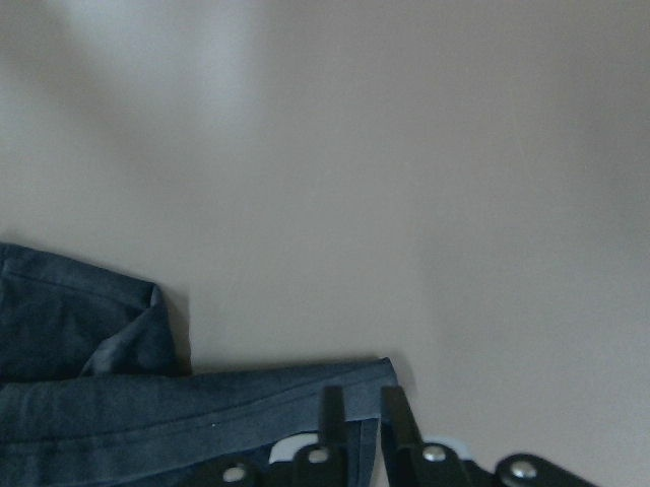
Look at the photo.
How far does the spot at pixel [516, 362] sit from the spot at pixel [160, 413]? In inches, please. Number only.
7.4

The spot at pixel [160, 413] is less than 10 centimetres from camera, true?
No

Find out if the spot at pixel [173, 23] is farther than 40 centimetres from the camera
No

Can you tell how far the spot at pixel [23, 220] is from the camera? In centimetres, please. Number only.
27.9

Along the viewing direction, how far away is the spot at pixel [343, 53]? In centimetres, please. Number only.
30.6

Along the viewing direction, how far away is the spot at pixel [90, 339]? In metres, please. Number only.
0.269

